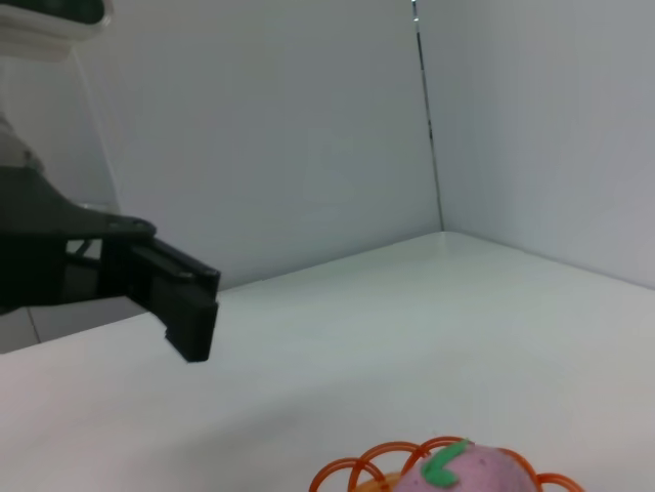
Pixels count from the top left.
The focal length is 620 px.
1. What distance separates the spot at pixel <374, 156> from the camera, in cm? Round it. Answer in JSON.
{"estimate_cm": 82}
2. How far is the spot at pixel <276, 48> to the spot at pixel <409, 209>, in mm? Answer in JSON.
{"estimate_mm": 274}
